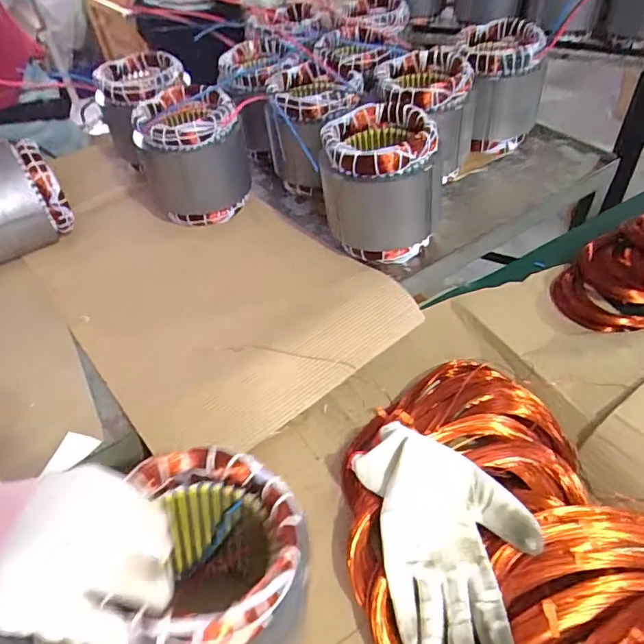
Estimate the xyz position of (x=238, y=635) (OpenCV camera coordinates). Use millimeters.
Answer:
(-50, 185, 303)

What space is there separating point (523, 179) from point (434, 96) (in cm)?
21.5

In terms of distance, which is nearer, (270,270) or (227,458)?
(227,458)

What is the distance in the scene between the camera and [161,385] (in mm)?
588

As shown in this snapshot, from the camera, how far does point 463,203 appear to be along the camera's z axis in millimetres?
824

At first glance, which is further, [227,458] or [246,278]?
[246,278]

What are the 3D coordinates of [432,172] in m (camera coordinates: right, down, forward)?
(0.139, -0.189, 0.645)

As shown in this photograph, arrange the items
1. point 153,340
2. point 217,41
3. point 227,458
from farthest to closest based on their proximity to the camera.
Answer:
point 217,41 > point 153,340 > point 227,458

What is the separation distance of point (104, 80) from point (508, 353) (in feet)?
2.500

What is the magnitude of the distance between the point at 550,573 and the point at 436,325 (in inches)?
12.77

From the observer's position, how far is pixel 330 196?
67.0 centimetres

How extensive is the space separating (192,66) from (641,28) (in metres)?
1.017

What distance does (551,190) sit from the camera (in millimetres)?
820

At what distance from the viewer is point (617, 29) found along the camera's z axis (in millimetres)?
1212

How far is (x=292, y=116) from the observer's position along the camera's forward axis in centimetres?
77.3

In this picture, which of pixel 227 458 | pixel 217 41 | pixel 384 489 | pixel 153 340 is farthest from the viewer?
pixel 217 41

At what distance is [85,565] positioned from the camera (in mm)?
276

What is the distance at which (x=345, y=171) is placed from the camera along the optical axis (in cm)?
64.3

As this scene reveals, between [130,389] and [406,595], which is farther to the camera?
[130,389]

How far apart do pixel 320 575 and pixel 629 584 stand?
0.256 metres

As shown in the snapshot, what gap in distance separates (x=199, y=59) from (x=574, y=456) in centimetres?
94.5

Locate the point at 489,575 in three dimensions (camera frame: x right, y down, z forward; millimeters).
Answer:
(135, 203, 411)

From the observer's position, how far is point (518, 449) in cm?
50.3
